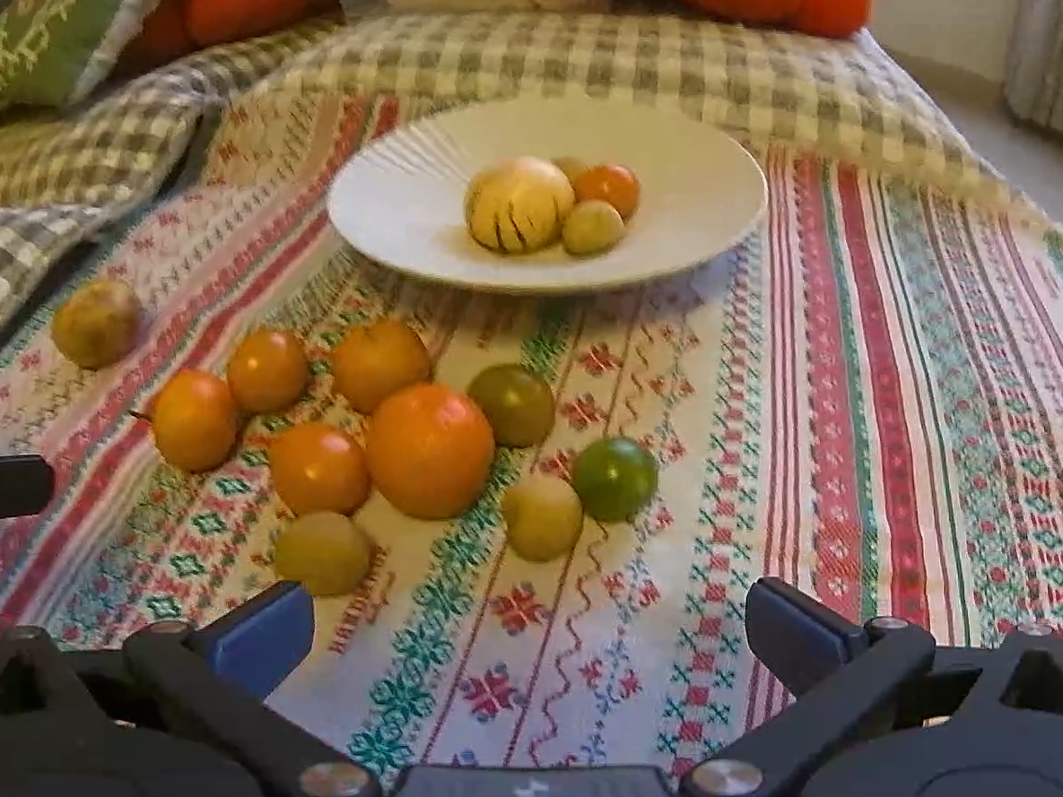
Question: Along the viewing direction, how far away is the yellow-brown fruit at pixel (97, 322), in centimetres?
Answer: Roughly 27.6 cm.

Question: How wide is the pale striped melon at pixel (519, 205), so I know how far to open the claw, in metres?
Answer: Roughly 0.054 m.

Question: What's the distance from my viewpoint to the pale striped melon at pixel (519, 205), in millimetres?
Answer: Roughly 298 mm.

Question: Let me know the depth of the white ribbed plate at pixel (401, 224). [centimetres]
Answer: Roughly 31.1 cm.

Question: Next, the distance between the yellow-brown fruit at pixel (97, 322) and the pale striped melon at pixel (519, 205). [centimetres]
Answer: Roughly 21.5 cm.

